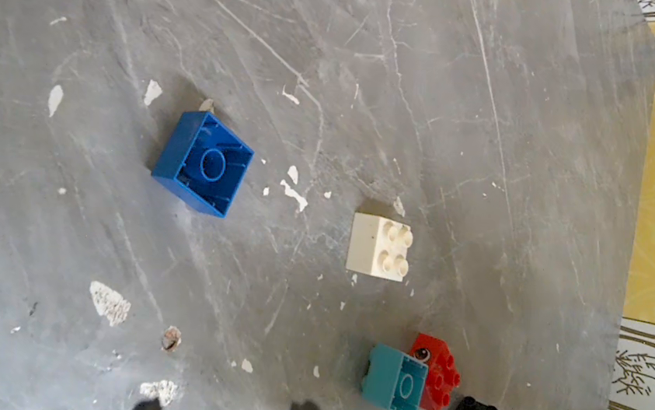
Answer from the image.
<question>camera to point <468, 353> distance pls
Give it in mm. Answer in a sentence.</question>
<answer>The range from the camera to point <468, 353> is 449 millimeters.</answer>
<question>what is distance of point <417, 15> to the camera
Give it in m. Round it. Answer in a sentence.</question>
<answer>The depth of point <417, 15> is 0.36 meters.</answer>
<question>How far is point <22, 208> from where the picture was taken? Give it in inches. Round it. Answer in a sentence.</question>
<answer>Point <22, 208> appears at a camera distance of 7 inches.</answer>
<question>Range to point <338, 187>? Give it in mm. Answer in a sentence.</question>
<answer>In this image, the depth of point <338, 187> is roughly 312 millimeters.</answer>
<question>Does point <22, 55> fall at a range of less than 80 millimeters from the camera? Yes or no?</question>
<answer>No.</answer>
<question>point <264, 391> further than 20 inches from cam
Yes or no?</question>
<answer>No.</answer>
